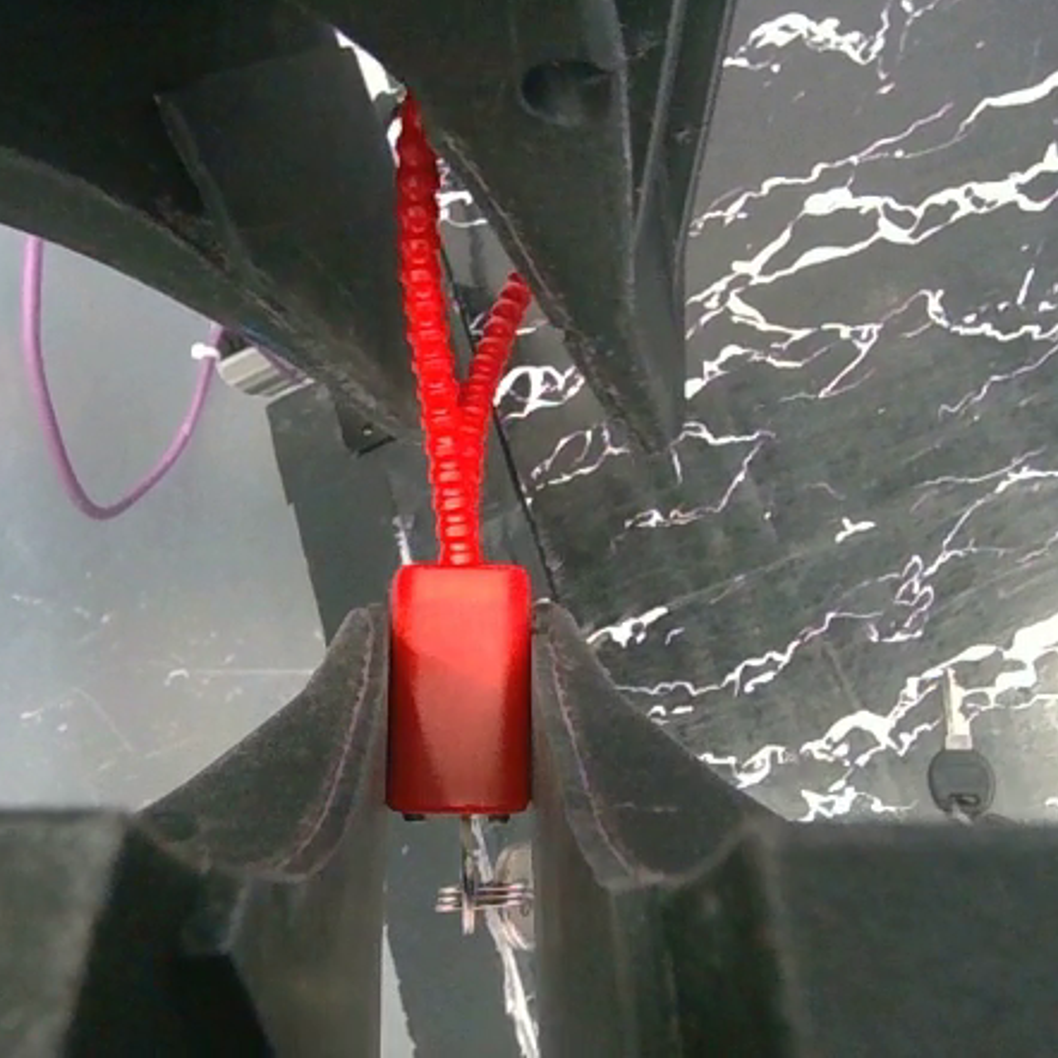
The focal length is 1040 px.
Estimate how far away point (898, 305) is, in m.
0.459
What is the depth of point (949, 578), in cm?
41.7
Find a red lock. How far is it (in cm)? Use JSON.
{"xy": [460, 604], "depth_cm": 12.9}
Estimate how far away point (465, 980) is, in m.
0.446
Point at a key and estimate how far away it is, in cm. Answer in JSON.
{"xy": [961, 771], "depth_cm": 39.1}
